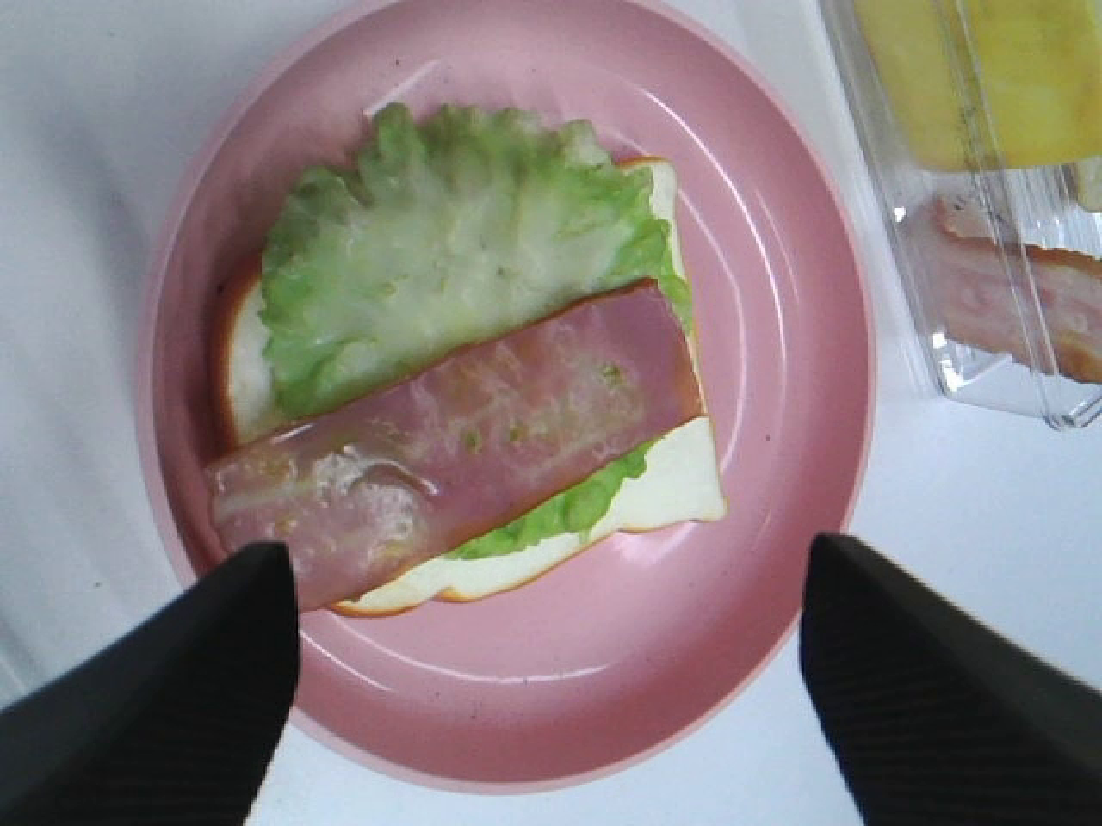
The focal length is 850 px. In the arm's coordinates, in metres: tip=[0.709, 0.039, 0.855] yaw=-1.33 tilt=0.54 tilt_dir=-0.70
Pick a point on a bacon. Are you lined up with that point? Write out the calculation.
Bacon: pixel (455, 441)
Going straight down, the gripper lands at: (376, 490)
Error right in the picture ≈ 0.019 m
Error up in the picture ≈ 0.011 m
Picture right, in the arm's axes = (cos(yaw), sin(yaw)) = (cos(-1.33), sin(-1.33)) = (0.238, -0.971)
Picture up, in the arm's axes = (-sin(yaw), cos(yaw)) = (0.971, 0.238)
Move = error right × picture right + error up × picture up = 0.019 × (0.238, -0.971) + 0.011 × (0.971, 0.238) = (0.015, -0.016) m
Goal = tip + move = (0.709, 0.039) + (0.015, -0.016) = (0.724, 0.023) m
Distance to move = √(0.015² + (-0.016)²) = 0.022 m
Lined up (within 0.02 m)? 0.022 ≥ 0.02, so no
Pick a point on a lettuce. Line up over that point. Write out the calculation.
Lettuce: pixel (439, 241)
Going straight down, the gripper lands at: (376, 490)
Error right in the picture ≈ 0.016 m
Error up in the picture ≈ 0.059 m
Picture right, in the arm's axes = (cos(yaw), sin(yaw)) = (cos(-1.33), sin(-1.33)) = (0.238, -0.971)
Picture up, in the arm's axes = (-sin(yaw), cos(yaw)) = (0.971, 0.238)
Move = error right × picture right + error up × picture up = 0.016 × (0.238, -0.971) + 0.059 × (0.971, 0.238) = (0.061, -0.001) m
Goal = tip + move = (0.709, 0.039) + (0.061, -0.001) = (0.770, 0.038) m
Distance to move = √(0.061² + (-0.001)²) = 0.061 m
Lined up before moving (within 0.02 m)? 0.061 ≥ 0.02, so no
